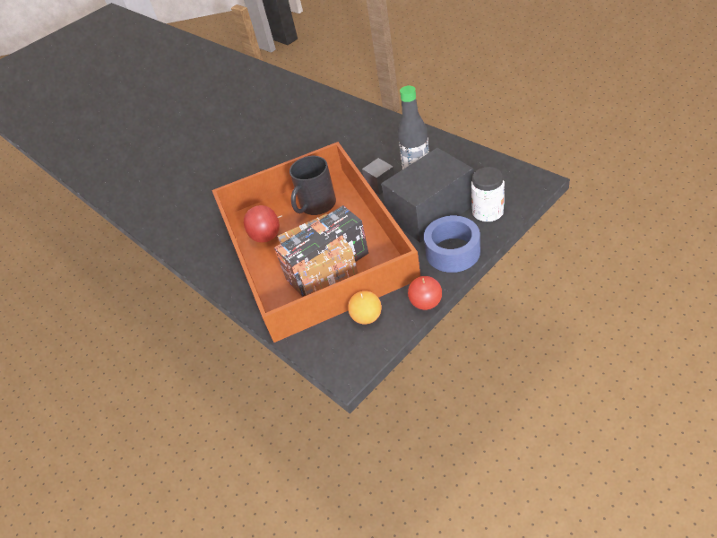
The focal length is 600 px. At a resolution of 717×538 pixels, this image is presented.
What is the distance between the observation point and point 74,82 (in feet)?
6.356

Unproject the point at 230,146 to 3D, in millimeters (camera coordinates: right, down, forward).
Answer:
(-328, -314, 1552)

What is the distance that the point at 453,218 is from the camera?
1.176 meters

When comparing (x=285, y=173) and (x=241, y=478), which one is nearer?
(x=285, y=173)

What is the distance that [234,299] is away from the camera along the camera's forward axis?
46.95 inches

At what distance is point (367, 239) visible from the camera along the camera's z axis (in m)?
1.239

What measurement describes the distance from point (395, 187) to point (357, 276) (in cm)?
21.9

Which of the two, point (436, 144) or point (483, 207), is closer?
point (483, 207)

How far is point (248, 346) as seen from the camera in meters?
2.026

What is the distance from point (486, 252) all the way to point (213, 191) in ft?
1.953

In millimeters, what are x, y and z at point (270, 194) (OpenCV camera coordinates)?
(-201, -170, 1374)

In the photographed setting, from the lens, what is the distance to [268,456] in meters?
1.745

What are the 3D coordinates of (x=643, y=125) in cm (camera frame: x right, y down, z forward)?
(115.8, -58.2, 246.0)

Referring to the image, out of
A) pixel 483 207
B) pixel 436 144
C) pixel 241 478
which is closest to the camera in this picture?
pixel 483 207

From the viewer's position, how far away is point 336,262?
1126 millimetres

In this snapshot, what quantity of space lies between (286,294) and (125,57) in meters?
1.282

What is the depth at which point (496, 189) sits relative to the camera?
1162mm

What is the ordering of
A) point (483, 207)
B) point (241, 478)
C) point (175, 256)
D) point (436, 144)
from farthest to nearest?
point (241, 478), point (436, 144), point (175, 256), point (483, 207)

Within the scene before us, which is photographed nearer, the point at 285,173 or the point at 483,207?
the point at 483,207

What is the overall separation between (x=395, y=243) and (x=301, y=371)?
12.52 inches

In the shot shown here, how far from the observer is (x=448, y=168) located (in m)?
1.203

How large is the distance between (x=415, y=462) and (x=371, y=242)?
29.06 inches

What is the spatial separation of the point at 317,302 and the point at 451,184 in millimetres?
351
